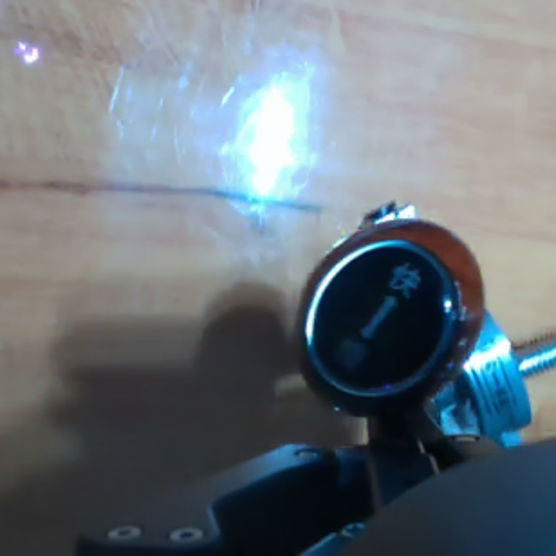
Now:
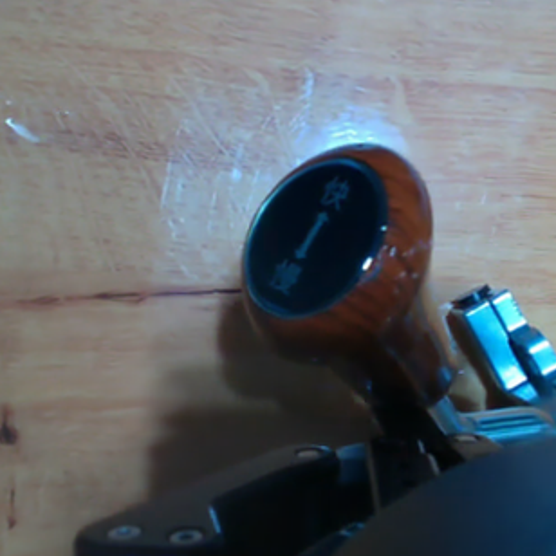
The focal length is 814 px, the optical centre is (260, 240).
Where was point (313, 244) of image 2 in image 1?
moved
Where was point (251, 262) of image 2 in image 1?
moved
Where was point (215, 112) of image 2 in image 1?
[167, 24]
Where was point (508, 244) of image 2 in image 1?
[416, 168]
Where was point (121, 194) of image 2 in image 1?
[75, 91]
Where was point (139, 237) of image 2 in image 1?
[89, 133]
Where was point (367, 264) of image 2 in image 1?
moved
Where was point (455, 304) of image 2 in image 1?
[367, 217]
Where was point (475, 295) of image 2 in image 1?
[383, 209]
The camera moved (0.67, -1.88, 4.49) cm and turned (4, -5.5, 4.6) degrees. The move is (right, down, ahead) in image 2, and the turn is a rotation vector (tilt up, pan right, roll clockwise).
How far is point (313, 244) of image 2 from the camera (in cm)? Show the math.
Match in image 1: it moved, so can't triangulate
Estimated depth ≈ 16.8 cm
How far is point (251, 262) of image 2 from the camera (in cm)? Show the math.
Match in image 1: it moved, so can't triangulate
Estimated depth ≈ 17.7 cm
